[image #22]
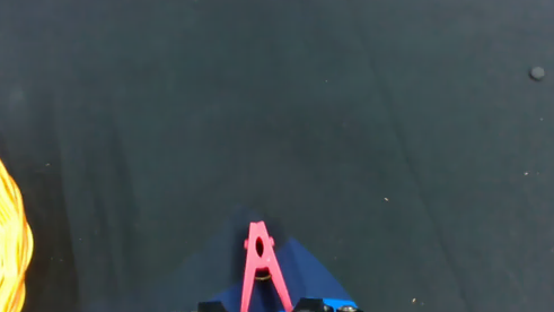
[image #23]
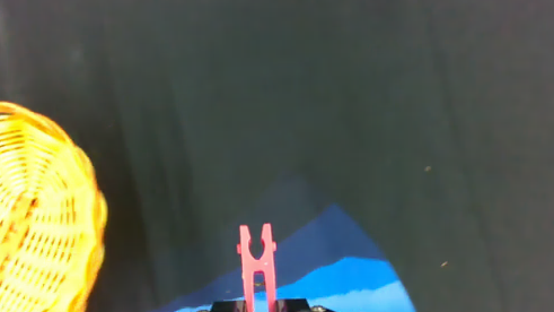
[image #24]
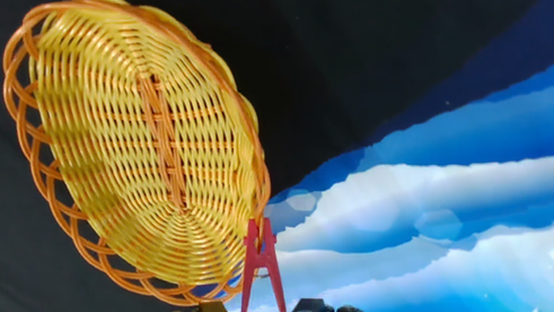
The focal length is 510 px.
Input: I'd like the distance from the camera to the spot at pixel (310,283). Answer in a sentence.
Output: The estimated depth of the spot at pixel (310,283) from the camera is 36.3 cm.
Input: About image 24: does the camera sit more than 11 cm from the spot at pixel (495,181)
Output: Yes
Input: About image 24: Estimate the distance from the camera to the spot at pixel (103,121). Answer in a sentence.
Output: The spot at pixel (103,121) sits 30.3 cm from the camera.
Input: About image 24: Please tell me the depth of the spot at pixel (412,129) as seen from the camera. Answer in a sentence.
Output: The distance between the lens and the spot at pixel (412,129) is 26.7 cm.
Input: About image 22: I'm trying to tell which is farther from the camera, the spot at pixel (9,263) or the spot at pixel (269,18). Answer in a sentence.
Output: Seen from the camera, of the spot at pixel (9,263) and the spot at pixel (269,18) the further one is the spot at pixel (269,18).
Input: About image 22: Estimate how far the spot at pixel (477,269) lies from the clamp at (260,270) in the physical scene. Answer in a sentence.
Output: The vector from the clamp at (260,270) to the spot at pixel (477,269) has a length of 12.8 cm.
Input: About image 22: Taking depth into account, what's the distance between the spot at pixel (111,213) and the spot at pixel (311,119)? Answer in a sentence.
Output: distance from the spot at pixel (111,213) to the spot at pixel (311,119) is roughly 14.0 cm
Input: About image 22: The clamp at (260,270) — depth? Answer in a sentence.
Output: Along the camera's viewing axis, the clamp at (260,270) is 29.5 cm out.
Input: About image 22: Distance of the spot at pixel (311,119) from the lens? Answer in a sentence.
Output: The distance between the camera and the spot at pixel (311,119) comes out to 33.5 cm.
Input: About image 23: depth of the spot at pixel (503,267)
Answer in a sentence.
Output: The estimated depth of the spot at pixel (503,267) from the camera is 32.3 cm.
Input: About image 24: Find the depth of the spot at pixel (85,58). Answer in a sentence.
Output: The camera is separated from the spot at pixel (85,58) by 27.7 cm.
